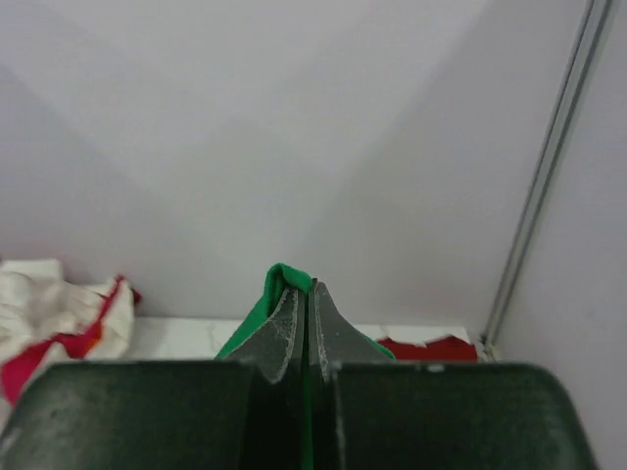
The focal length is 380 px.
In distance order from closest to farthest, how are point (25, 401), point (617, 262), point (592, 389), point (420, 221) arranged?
1. point (25, 401)
2. point (617, 262)
3. point (592, 389)
4. point (420, 221)

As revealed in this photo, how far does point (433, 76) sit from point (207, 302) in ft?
2.313

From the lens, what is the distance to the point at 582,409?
0.577m

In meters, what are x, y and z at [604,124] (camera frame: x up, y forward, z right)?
(0.164, 0.559, 0.433)

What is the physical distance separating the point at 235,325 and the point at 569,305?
0.688 metres

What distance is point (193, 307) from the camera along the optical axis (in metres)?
0.964

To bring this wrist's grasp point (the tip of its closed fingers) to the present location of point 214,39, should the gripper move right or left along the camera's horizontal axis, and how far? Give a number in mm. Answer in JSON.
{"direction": "left", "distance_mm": 156}

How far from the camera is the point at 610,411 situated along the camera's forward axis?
0.518m

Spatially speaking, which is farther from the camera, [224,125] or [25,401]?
[224,125]

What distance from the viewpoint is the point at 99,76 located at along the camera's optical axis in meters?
0.665

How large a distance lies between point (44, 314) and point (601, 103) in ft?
3.552

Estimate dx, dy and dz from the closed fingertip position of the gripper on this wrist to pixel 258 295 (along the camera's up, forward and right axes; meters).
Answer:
(-0.122, 0.772, -0.127)

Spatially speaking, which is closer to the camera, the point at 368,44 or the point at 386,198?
the point at 368,44

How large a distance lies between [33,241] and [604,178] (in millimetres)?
1135

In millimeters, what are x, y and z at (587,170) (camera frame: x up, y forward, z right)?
(102, 593, 432)

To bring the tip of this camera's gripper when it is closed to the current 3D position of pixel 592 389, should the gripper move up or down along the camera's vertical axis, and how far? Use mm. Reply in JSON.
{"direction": "down", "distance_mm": 205}

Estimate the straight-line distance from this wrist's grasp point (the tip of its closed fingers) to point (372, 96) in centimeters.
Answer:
56.7

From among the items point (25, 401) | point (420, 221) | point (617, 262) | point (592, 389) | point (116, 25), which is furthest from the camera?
point (420, 221)

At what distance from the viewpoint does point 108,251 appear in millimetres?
885

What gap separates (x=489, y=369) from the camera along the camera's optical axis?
0.110ft

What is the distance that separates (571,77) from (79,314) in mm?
1028

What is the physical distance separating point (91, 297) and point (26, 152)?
0.334 m

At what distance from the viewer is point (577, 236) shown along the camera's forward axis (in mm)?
610

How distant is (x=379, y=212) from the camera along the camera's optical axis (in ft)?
2.514

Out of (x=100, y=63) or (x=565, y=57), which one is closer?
(x=565, y=57)

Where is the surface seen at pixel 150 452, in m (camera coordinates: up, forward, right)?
(-0.017, 0.029, -0.012)

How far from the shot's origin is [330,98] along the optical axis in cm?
65.2
